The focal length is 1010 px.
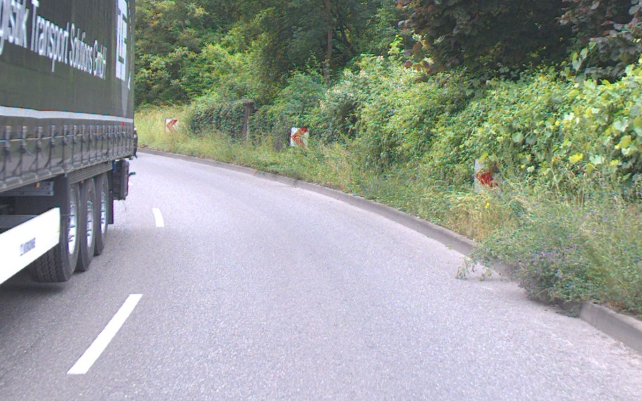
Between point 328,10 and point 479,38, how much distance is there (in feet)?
49.6

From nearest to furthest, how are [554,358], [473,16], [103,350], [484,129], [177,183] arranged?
[554,358] → [103,350] → [484,129] → [473,16] → [177,183]

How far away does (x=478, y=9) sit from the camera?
51.1 ft

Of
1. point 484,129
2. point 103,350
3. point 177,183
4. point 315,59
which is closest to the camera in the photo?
point 103,350

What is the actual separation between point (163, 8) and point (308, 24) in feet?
62.3

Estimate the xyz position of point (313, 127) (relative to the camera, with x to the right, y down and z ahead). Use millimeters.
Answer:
(-188, -1920, 27628)

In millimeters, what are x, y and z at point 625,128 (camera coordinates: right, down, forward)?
(3084, -686, 10013)

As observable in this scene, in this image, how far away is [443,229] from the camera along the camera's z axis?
45.6 feet

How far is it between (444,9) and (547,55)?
77.4 inches

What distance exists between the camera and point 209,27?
50.3 metres

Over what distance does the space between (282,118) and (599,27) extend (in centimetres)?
1705

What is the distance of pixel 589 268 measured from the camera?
26.8ft

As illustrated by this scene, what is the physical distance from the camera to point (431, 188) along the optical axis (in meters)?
16.0

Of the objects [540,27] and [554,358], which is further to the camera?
[540,27]

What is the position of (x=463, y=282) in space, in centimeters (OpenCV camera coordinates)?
(144, 79, 1017)

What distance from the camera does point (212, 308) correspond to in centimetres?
890

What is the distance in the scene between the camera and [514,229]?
10.2m

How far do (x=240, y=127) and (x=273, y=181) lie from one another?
8698 mm

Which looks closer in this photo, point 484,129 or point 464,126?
point 484,129

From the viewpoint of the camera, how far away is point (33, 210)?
10193mm

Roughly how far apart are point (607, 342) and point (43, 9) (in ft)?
14.9

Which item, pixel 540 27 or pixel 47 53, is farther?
pixel 540 27

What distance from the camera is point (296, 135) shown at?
27700mm
